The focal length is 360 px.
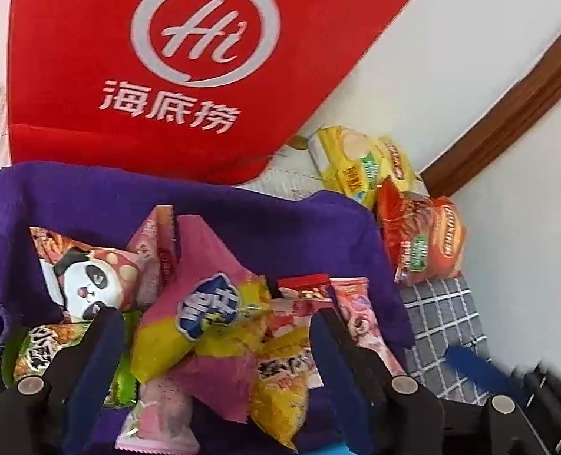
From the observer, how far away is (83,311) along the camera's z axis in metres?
0.176

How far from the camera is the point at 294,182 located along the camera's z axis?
409 millimetres

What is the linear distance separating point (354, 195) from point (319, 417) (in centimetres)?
23.3

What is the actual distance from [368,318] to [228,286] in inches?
6.95

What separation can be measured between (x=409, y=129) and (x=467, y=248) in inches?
11.03

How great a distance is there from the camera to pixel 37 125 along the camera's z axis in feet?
0.670

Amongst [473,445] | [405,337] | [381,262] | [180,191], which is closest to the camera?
[473,445]

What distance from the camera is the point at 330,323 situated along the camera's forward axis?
0.362 ft

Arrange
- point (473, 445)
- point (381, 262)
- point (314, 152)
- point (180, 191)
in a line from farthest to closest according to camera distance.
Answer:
point (314, 152)
point (381, 262)
point (180, 191)
point (473, 445)

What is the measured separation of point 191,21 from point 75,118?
0.108 metres

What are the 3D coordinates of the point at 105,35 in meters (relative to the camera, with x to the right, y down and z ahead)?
(-0.093, -0.108, 0.163)

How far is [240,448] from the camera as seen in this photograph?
209 millimetres

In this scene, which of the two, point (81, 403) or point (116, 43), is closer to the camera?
point (81, 403)

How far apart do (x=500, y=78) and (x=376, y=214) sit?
14.28 inches

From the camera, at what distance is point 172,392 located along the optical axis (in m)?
0.196

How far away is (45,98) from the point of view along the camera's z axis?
186mm

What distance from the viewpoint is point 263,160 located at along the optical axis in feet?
1.041

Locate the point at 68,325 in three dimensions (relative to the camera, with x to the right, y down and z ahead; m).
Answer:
(-0.115, 0.056, 0.170)

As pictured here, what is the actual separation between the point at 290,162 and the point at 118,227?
233mm

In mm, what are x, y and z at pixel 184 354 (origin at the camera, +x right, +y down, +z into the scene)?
(-51, 70, 186)

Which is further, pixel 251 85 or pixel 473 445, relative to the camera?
pixel 251 85

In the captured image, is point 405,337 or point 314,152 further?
point 314,152

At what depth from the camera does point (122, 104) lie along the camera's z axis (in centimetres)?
21.3
